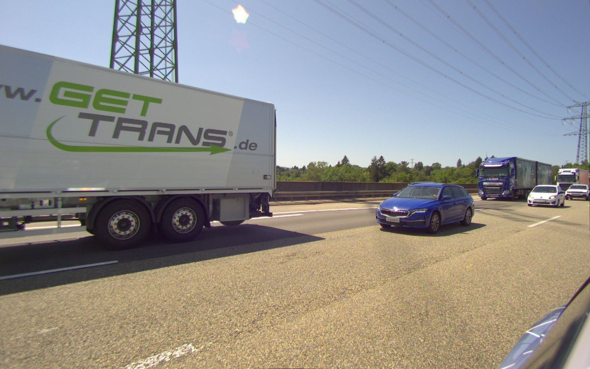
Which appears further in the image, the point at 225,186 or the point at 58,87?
the point at 225,186

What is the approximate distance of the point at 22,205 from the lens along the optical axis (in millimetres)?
5543

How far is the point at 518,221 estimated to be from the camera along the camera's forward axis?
11.9m

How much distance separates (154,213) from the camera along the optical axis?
23.6 feet

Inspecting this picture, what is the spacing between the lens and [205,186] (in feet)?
24.8

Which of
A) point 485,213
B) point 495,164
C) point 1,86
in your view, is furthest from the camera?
point 495,164

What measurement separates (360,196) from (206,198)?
19.4 m

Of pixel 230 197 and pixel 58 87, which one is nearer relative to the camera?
pixel 58 87

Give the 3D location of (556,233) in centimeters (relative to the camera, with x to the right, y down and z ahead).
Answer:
(775, 149, 892)

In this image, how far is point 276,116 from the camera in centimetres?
908

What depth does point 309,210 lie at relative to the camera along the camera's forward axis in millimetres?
15844

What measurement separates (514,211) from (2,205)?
65.8 feet

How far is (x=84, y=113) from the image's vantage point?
589 cm

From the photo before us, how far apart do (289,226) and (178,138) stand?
4.58m

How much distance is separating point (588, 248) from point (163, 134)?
9.97m

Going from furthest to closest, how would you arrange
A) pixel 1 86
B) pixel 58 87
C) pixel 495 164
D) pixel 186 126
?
pixel 495 164 → pixel 186 126 → pixel 58 87 → pixel 1 86

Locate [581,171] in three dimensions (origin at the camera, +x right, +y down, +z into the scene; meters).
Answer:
(47.33, -1.54, 49.72)

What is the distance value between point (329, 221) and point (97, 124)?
7828mm

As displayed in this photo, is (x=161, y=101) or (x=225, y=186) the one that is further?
(x=225, y=186)

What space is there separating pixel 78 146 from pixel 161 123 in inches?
65.1

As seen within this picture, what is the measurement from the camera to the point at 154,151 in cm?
677

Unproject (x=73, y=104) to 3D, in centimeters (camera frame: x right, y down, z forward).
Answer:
(-412, -139, 578)

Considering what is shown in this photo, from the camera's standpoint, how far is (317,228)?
9531mm
